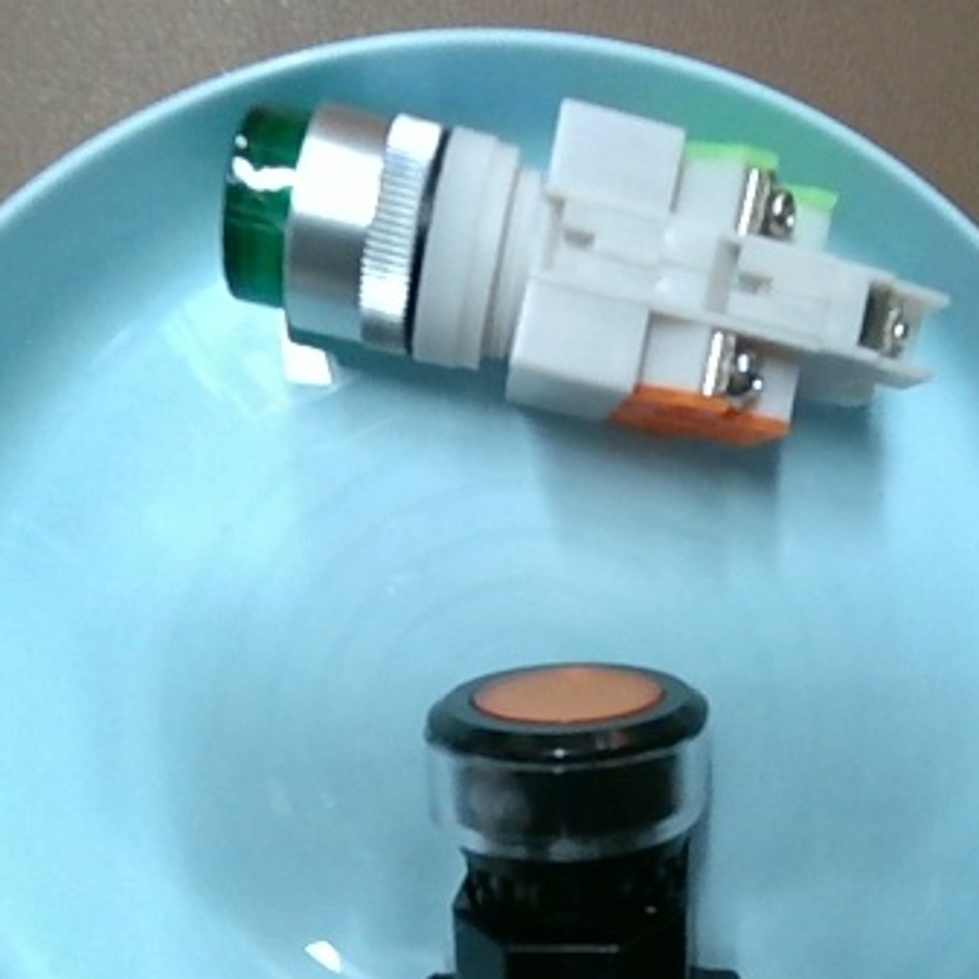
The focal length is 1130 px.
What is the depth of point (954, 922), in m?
0.174
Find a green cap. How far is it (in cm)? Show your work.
Location: (257, 196)
Endpoints: (246, 296), (273, 110)
Span in the image = √((273 - 246)² + (296 - 110)²) = 188 px
Real span ≈ 2.1 cm
Depth = focal length × real span / span in the image = 1130 × 2.1 / 188 = 12.6 cm
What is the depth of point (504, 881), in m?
0.136
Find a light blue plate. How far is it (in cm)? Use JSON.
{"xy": [129, 599], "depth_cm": 15.2}
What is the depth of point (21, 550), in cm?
14.9
